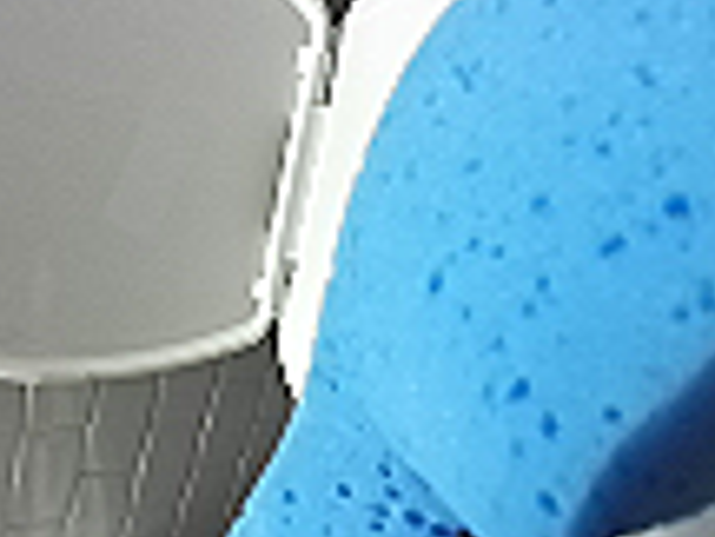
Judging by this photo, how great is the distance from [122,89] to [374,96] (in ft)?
0.610

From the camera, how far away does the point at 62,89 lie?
0.437 metres

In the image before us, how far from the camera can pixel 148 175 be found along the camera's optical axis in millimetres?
464

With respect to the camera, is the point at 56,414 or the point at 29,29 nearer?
the point at 29,29

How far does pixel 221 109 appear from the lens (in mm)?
469

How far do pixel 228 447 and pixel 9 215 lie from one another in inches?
24.05

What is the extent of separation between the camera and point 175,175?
18.49 inches

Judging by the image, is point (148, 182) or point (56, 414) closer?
point (148, 182)

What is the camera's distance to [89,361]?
0.467m

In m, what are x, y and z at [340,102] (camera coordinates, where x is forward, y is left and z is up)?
(0.461, 0.012, 0.130)

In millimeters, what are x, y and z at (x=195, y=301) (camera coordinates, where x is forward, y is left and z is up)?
(490, 132, -28)

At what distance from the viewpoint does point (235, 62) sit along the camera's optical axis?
465mm

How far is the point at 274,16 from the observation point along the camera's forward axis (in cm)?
46.5

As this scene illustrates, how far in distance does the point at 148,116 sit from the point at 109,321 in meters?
0.162

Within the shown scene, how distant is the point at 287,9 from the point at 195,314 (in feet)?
0.837

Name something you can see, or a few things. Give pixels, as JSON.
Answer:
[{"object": "sponge", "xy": [612, 275]}]

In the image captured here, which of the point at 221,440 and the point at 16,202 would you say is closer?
the point at 16,202

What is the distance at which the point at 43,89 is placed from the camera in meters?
0.433
